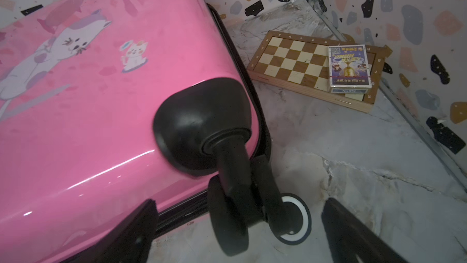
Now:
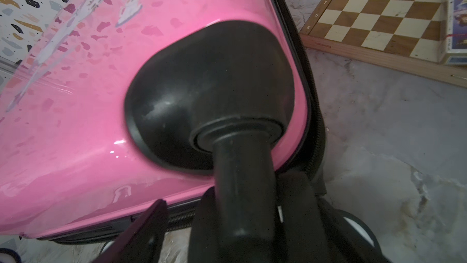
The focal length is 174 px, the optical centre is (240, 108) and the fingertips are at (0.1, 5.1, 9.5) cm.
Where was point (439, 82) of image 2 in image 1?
[331, 103]
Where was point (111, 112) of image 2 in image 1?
[142, 133]
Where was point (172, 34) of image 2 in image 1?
[181, 83]
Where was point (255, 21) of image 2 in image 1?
[232, 77]
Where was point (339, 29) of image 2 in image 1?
[272, 68]
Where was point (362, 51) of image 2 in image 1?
[288, 83]
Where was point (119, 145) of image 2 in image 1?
[150, 153]
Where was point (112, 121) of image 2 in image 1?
[143, 138]
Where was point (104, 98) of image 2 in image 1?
[131, 123]
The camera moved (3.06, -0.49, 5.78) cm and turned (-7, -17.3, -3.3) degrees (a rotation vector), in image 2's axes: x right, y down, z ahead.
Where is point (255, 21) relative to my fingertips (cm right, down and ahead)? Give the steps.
In image 1: (232, 77)
Lens distortion: small
Corrected for the turn = (232, 77) rotated by (7, 17.3, 3.3) degrees = (289, 54)
Disparity in x = 289 - 255 = 34 px
Pixels from centre = 289 - 240 = 49 px
Depth = (focal length × move right - pixels from centre × move ahead) / disparity = (174 × 3.06 - 49 × 5.78) / 34 = (532.44 - 283.22) / 34 = 249.22 / 34 = 7.3 cm
Right of the camera ≈ 0.6 cm
Down from the camera ≈ -3.4 cm
From the fingertips = (right, down, depth) - fingertips = (0.6, -3.4, 7.3) - (0.1, 5.1, 9.5) = (0.5, -8.5, -2.2) cm
Between the fingers? no
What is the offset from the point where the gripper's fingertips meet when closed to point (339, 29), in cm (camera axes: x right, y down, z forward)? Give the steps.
In image 1: (272, 68)
Lens distortion: small, but non-square pixels can throw off triangulation
Depth by eye ≈ 25.2 cm
Right of the camera ≈ 14.2 cm
Down from the camera ≈ -10.7 cm
From the fingertips = (right, down, depth) - fingertips = (14.2, -10.7, 25.2) - (0.1, 5.1, 9.5) = (14.1, -15.8, 15.7) cm
Between the fingers? no
